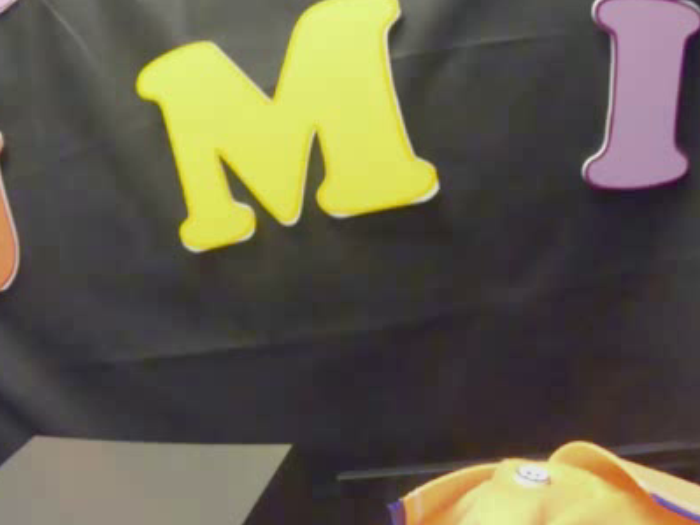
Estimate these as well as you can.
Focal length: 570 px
Distance from the black wall seen at (476,299) to point (685,72)? -> Roughly 40.7 centimeters.
Please report the distance between the lens and the black wall seen at (476,299). -> Its depth is about 68.3 centimeters.
Depth check: is point (300,401) in front of point (685,72) from the camera's point of view? Yes or no? -> no
What's the distance from my viewpoint to point (97,188)? -> It's roughly 77.7 centimeters from the lens.
I'd like to know which is nearer the camera: point (465,320) or point (527,32). -> Going with point (527,32).
What distance separates point (678,230) from the camera? -> Somewhere near 59.2 centimeters.
In this picture, how far from the camera is point (376,276)? -> That's 70.3 centimeters.
